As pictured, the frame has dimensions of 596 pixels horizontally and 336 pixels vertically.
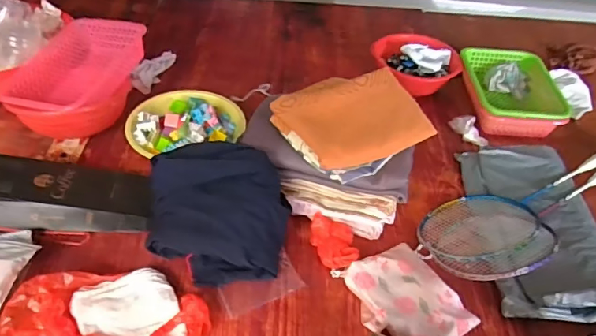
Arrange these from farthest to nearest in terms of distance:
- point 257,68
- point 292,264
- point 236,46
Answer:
1. point 236,46
2. point 257,68
3. point 292,264

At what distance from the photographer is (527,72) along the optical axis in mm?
1305

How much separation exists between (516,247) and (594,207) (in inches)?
12.94

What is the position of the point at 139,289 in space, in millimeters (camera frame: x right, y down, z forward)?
(-265, 202, 805)

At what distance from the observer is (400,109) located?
91.9 centimetres

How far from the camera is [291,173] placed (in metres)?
0.902

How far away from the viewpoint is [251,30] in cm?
158.6

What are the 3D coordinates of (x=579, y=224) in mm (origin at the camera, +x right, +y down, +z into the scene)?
(551, 110, 944)

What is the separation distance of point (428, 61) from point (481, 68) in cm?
15.7

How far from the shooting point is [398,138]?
0.908 m

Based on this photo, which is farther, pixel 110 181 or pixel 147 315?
pixel 110 181

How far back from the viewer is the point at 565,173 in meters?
1.059

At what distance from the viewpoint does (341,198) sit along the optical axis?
0.941 m

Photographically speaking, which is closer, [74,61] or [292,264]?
[292,264]

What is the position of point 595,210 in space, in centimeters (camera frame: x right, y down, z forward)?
(65.4, 9.3, 106.1)

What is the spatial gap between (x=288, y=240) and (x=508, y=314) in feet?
1.346

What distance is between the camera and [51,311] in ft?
2.437

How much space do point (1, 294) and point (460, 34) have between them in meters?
1.484

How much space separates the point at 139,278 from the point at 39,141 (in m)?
0.508

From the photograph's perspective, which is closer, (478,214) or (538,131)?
(478,214)

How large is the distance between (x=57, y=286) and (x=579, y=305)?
85.7cm

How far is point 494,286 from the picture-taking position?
0.871 m

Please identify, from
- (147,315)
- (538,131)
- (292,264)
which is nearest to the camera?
(147,315)
